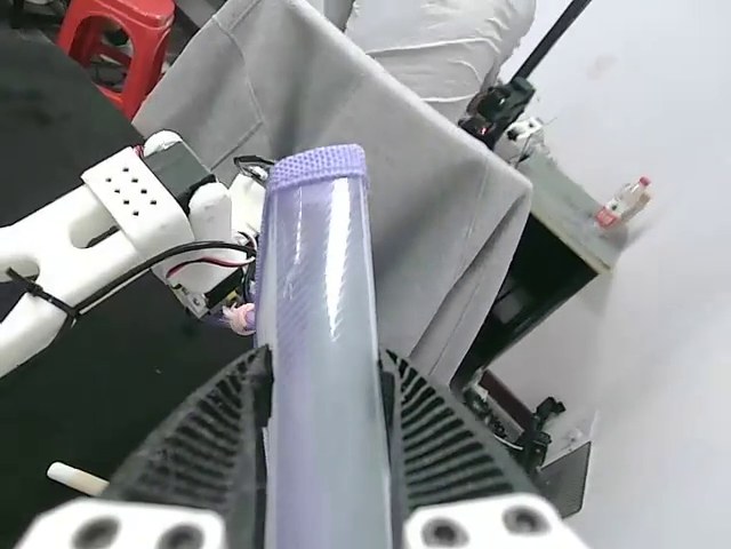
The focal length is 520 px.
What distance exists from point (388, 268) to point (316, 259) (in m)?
0.502

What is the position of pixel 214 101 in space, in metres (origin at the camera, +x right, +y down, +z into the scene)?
(-0.183, -0.212, 0.657)

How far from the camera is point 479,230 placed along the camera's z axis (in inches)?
23.80

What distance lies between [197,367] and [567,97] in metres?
1.764

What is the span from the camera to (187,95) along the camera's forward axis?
2.185ft

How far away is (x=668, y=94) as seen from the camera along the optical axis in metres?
1.686

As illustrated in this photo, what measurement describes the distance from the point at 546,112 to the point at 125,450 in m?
1.861

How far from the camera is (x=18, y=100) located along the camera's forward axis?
0.644 m

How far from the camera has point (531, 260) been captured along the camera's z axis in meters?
1.783

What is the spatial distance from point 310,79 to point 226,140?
13.3 centimetres

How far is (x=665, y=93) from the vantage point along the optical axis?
5.555 feet

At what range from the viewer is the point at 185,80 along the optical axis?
0.664m

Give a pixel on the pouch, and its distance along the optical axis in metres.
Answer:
[314, 263], 0.139 metres

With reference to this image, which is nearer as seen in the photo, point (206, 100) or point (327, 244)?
point (327, 244)

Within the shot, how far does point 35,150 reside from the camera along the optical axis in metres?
0.600

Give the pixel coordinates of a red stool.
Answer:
(97,33)

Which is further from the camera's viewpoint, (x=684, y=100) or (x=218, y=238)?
(x=684, y=100)

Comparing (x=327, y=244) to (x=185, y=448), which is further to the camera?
(x=327, y=244)

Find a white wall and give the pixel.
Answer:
(661,343)

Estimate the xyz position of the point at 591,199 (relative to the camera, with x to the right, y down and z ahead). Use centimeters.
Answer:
(84.2, -25.2, 188.6)
